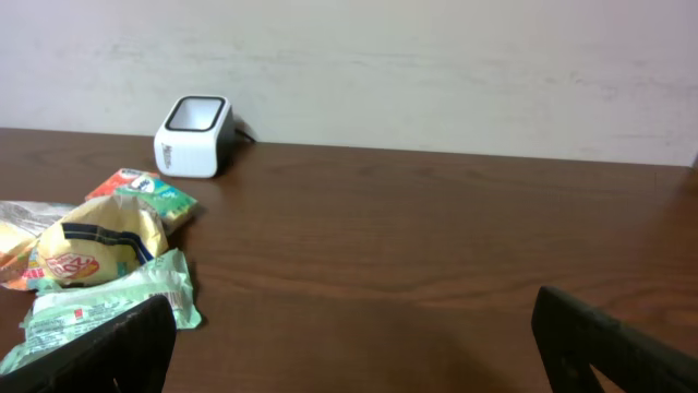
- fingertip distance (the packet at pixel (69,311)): 26.4 centimetres
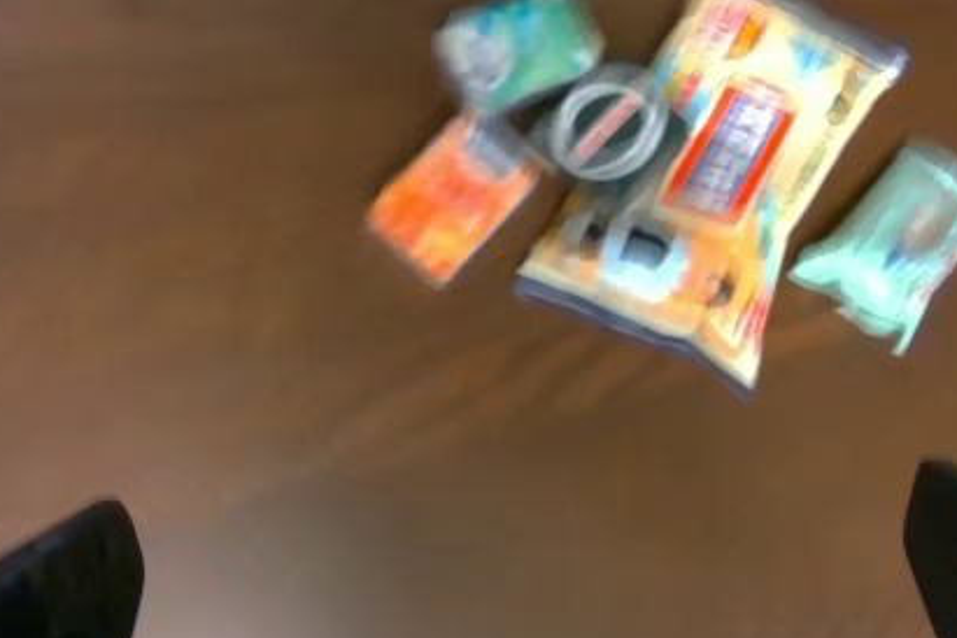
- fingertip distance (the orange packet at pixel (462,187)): 29.9 centimetres
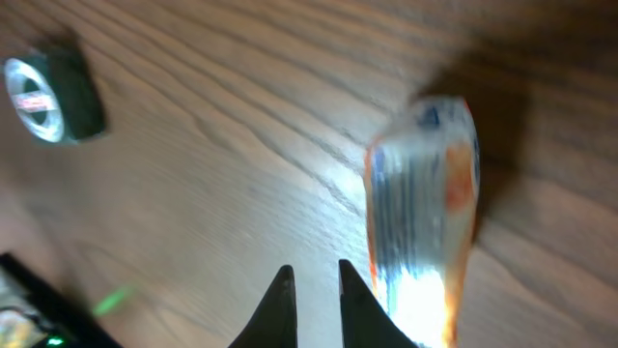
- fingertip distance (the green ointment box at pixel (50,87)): 22.3 centimetres
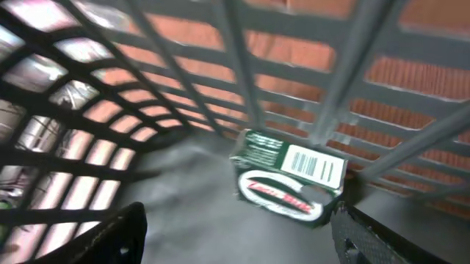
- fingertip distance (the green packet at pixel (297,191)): 7.5 centimetres
